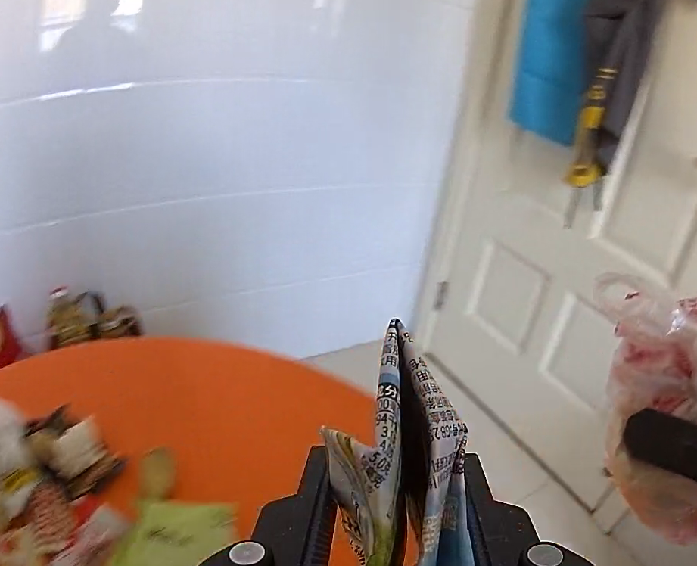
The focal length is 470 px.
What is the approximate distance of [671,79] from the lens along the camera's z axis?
0.859 m

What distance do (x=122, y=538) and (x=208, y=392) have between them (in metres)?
0.160

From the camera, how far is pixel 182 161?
1059 millimetres

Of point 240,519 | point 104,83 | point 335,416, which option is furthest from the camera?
point 104,83

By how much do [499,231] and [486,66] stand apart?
1.723 feet

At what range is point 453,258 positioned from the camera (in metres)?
1.642

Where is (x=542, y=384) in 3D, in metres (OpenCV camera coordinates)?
(0.596, 0.305, 1.344)

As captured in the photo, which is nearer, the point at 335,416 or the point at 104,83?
the point at 335,416

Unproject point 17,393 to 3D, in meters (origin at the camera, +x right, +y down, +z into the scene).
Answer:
(-0.301, 0.091, 0.341)

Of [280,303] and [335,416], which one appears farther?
[280,303]

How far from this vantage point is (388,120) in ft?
4.150

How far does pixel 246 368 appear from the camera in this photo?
42.8 centimetres

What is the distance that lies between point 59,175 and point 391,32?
882mm

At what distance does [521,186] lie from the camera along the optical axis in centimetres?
133.8

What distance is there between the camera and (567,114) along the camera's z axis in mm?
1076

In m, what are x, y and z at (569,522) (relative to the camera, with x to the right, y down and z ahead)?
(0.633, 0.687, 1.132)

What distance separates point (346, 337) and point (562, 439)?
2.668 feet

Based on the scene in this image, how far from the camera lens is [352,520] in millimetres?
89

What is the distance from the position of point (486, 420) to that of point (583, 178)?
0.831 m

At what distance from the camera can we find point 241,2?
0.910m

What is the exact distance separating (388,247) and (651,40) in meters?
1.010

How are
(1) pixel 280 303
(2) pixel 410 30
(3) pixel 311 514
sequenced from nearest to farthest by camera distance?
(3) pixel 311 514, (2) pixel 410 30, (1) pixel 280 303

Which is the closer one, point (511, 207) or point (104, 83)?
point (104, 83)
